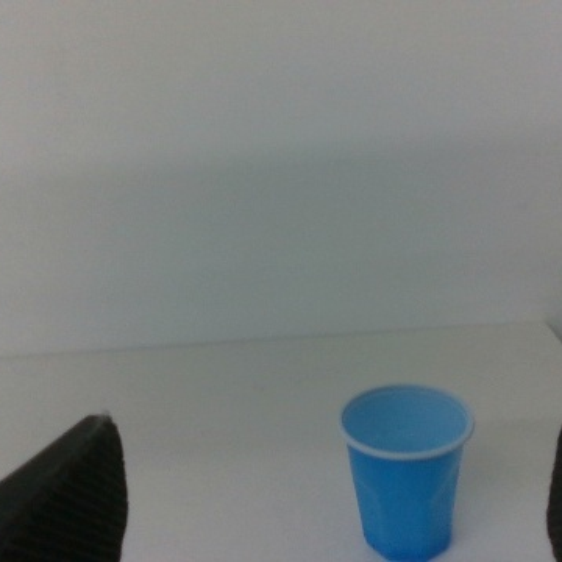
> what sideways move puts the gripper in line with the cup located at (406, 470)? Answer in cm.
4.6 cm to the right
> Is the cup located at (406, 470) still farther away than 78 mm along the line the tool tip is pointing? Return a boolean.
true
